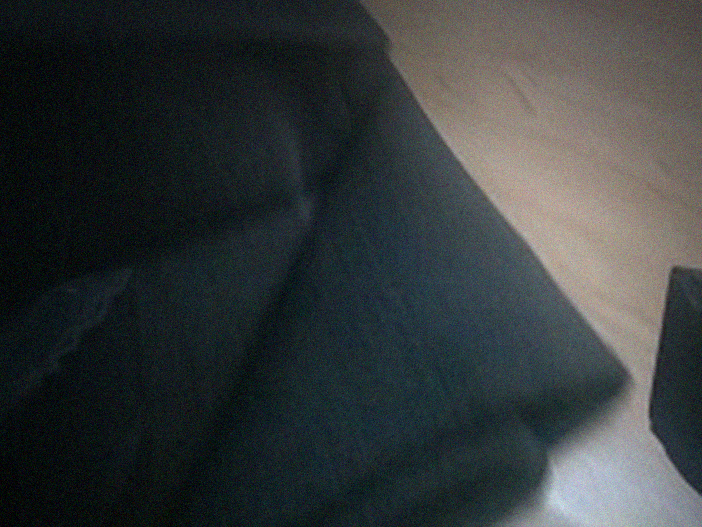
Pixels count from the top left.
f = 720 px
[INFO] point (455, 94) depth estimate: 22 cm.
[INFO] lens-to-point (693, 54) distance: 22 cm.
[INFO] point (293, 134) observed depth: 18 cm.
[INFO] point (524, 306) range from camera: 17 cm.
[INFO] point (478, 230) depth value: 18 cm.
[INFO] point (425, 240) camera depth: 17 cm.
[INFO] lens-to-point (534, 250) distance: 19 cm.
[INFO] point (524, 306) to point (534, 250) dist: 3 cm.
